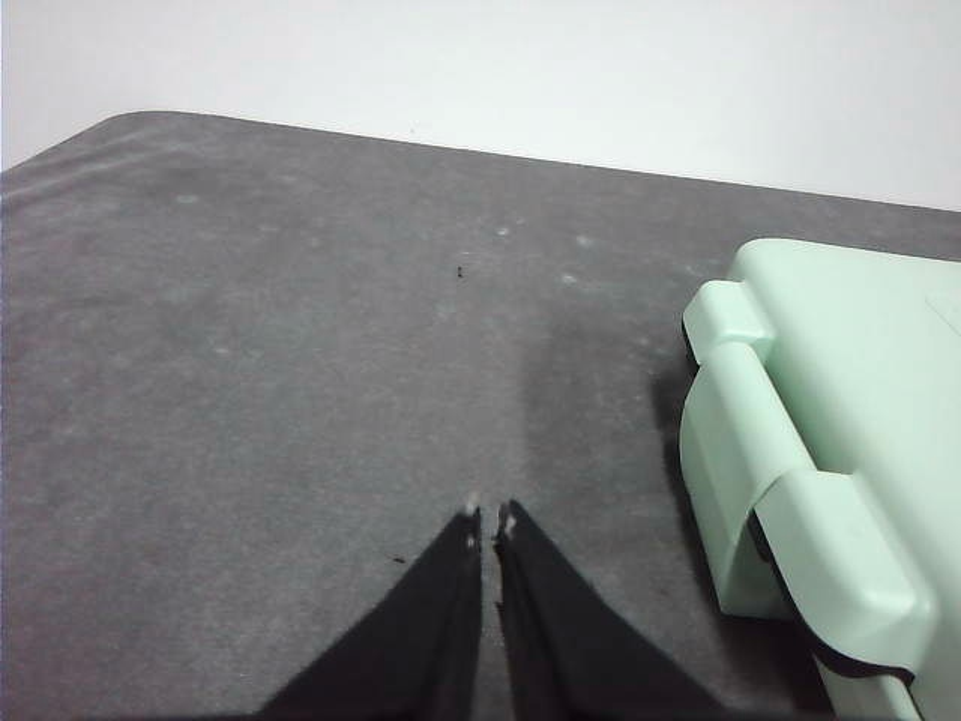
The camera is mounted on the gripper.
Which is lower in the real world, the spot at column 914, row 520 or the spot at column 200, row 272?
spot at column 200, row 272

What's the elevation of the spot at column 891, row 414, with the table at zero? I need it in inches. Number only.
3.5

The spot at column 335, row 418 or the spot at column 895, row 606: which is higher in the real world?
spot at column 895, row 606

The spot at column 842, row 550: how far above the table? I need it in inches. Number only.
3.1

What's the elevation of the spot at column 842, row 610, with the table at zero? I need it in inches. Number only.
2.9

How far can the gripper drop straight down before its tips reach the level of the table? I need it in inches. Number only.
4.6

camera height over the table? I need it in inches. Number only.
8.2

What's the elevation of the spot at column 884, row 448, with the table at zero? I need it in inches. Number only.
3.4

